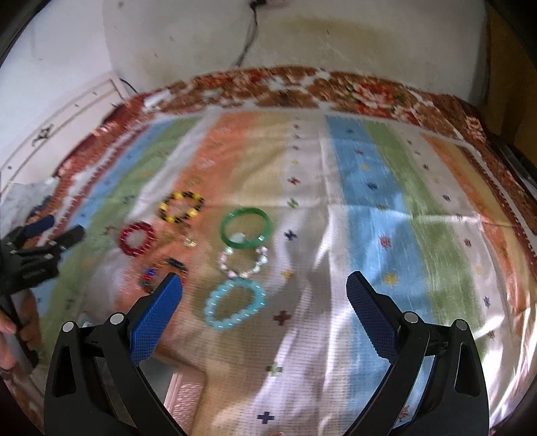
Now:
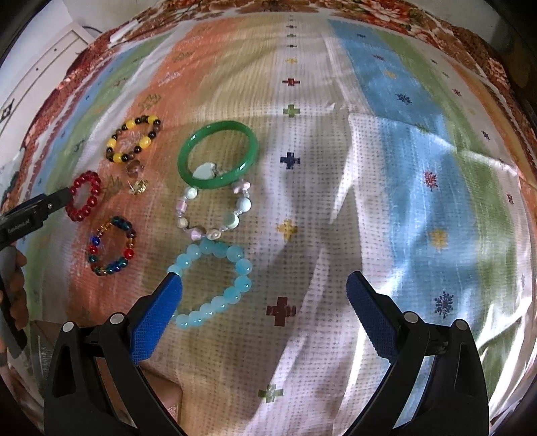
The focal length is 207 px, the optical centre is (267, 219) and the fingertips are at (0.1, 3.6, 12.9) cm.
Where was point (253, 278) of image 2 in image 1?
[265, 300]
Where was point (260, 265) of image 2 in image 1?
[270, 293]
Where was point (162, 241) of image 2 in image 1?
[206, 277]
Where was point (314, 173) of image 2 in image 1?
[304, 243]
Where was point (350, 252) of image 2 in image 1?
[324, 286]
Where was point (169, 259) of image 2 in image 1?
[211, 288]
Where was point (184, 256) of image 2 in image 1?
[222, 286]
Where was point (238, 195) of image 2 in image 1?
[258, 253]
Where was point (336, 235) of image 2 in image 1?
[316, 277]
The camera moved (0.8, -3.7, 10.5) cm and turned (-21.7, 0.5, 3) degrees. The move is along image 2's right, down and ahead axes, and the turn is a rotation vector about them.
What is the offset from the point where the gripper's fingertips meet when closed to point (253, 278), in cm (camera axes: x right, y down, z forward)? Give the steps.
In image 1: (265, 300)
Lens distortion: too large to triangulate
Depth by eye ≈ 13.7 cm
Right of the camera = (x - centre x) · depth / focal length = (253 - 267) · 13.7 / 207 = -0.9 cm
Down from the camera = (y - centre y) · depth / focal length = (278 - 219) · 13.7 / 207 = 3.9 cm
Offset = (right, down, depth) - fingertips = (-0.9, 3.9, 13.7) - (0.1, 3.6, 12.9) = (-1.0, 0.3, 0.8) cm
Between the fingers? maybe
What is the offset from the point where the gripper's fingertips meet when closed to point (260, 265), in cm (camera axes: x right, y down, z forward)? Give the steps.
In image 1: (270, 293)
Lens distortion: small
With the camera's turn undone = (270, 293) rotated by (21.7, -0.5, -3) degrees = (270, 212)
Disparity in y = 212 - 265 = -53 px
Pixels from centre = 212 - 219 = -7 px
Depth = (focal length · move down - pixels from centre · move ahead) / disparity = (207 · (-3.7) - (-7) · 10.5) / (-53) = (-765.9 - (-73.5)) / (-53) = -692.4 / (-53) = 13.1 cm
Right of the camera = (x - centre x) · depth / focal length = (260 - 267) · 13.1 / 207 = -0.4 cm
Down from the camera = (y - centre y) · depth / focal length = (265 - 219) · 13.1 / 207 = 2.9 cm
Offset = (right, down, depth) - fingertips = (-0.4, 2.9, 13.1) - (0.1, 3.6, 12.9) = (-0.5, -0.7, 0.2) cm
Between the fingers? yes
